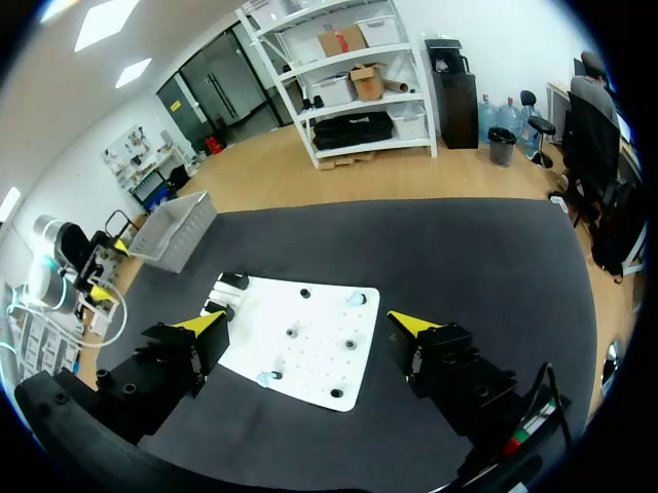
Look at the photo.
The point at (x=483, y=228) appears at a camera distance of 26.1 cm.
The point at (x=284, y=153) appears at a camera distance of 264.4 cm.
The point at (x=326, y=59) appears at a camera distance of 120.7 cm.
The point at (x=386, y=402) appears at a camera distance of 17.8 cm.
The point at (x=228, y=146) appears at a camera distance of 407.9 cm.
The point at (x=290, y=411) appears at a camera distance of 20.2 cm.
